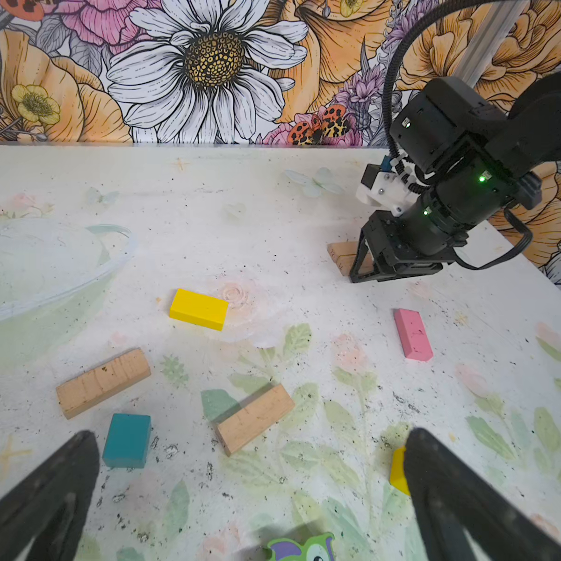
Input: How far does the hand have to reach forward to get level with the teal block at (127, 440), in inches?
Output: ~4 inches
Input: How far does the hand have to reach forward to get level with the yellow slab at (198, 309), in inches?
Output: ~9 inches
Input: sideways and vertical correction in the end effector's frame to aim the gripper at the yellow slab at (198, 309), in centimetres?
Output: 6 centimetres to the left, 11 centimetres down
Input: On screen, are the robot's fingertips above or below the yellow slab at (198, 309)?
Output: Below
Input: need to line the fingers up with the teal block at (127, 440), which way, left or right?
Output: Left
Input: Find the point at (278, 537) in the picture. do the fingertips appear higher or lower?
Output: Higher
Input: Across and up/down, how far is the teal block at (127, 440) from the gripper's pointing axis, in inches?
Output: 4 inches to the left, 5 inches down
